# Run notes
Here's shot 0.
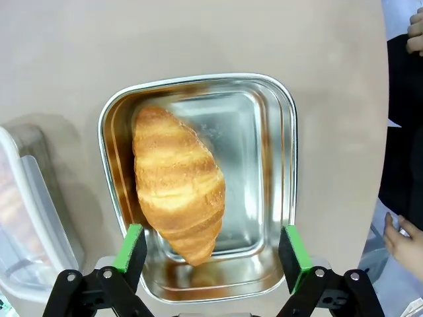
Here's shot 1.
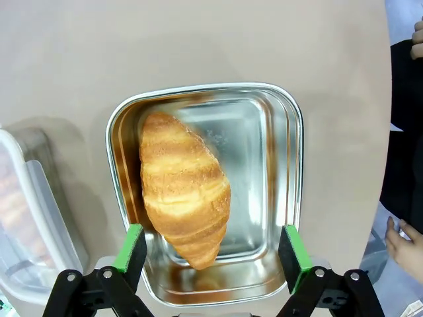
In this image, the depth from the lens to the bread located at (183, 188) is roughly 164 mm.
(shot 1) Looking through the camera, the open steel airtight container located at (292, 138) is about 156 mm away.
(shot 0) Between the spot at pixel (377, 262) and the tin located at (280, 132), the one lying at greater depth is the spot at pixel (377, 262).
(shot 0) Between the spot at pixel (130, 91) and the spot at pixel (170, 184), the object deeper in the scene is the spot at pixel (170, 184).
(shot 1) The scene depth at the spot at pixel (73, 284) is 79 mm.
